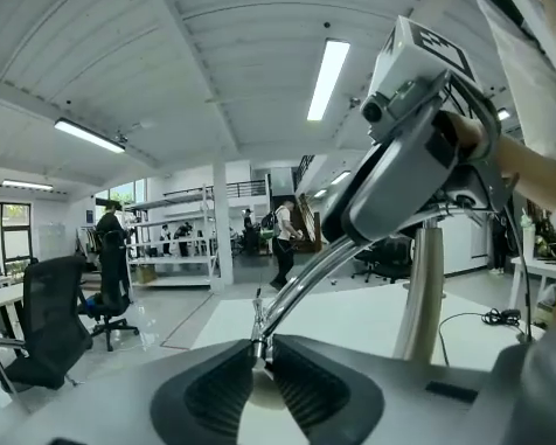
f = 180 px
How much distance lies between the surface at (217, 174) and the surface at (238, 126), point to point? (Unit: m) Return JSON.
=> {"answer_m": 1.044}
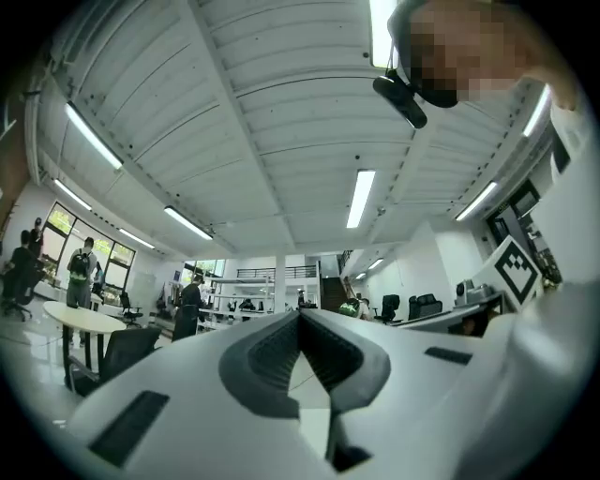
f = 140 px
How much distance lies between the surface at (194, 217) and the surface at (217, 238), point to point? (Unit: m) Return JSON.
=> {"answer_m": 0.831}
